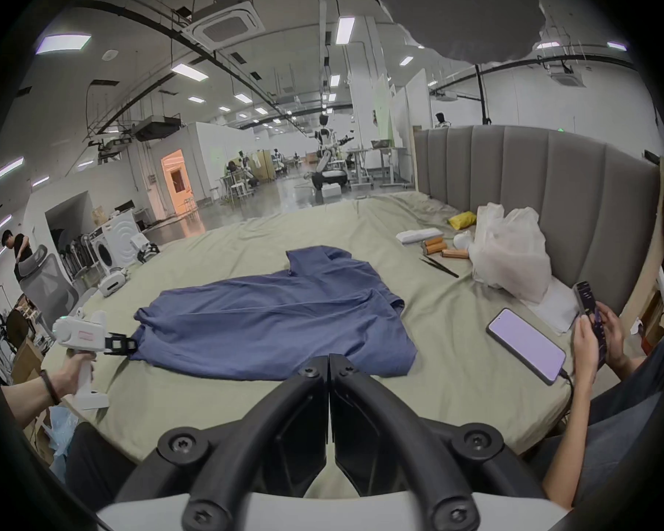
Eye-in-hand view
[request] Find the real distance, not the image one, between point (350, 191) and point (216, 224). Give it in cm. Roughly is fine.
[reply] It's about 256 cm.
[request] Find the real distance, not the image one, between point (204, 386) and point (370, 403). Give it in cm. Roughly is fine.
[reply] It's about 35 cm.
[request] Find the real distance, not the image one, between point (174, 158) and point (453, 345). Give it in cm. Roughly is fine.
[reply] It's about 851 cm.
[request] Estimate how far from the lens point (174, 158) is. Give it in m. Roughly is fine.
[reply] Depth: 5.29 m.
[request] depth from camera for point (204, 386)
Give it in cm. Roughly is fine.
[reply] Point (204, 386) sits about 27 cm away.
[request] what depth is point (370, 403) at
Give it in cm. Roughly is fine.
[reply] Somewhere near 6 cm.
